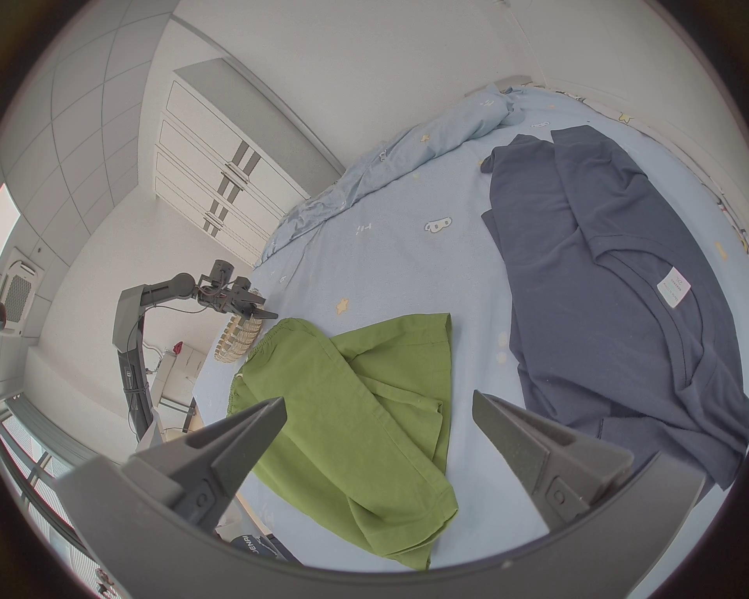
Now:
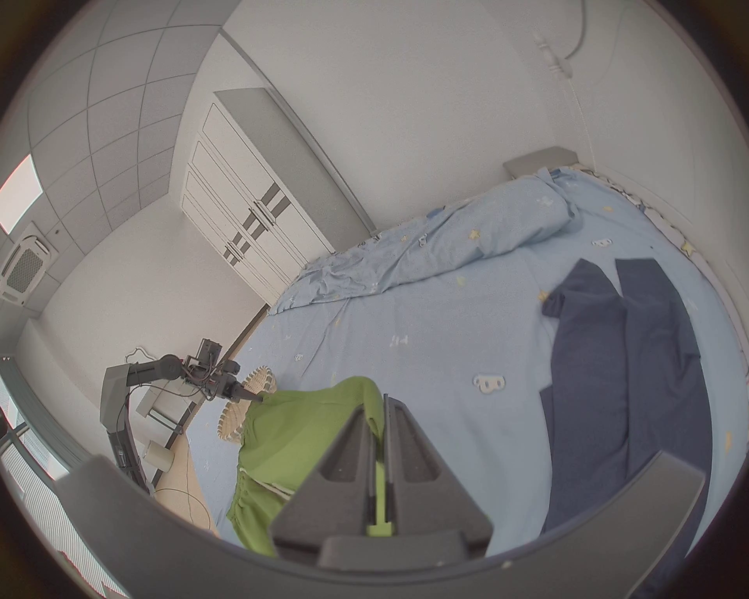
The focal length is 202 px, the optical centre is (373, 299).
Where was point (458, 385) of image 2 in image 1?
[411, 235]
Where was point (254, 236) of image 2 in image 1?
[230, 200]
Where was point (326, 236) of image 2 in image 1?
[300, 184]
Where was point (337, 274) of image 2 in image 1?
[311, 206]
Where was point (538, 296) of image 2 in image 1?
[477, 163]
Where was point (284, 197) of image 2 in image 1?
[254, 152]
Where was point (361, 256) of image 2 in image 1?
[332, 188]
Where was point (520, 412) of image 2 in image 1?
[466, 233]
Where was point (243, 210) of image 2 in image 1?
[215, 175]
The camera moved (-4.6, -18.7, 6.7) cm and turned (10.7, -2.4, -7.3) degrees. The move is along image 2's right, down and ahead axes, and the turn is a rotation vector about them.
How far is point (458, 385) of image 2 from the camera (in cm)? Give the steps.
Match in image 1: (411, 235)
Lens distortion: too large to triangulate
Estimated depth: about 31.3 cm
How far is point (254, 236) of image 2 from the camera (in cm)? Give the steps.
Match in image 1: (230, 200)
Lens distortion: too large to triangulate
Estimated depth: about 160.6 cm
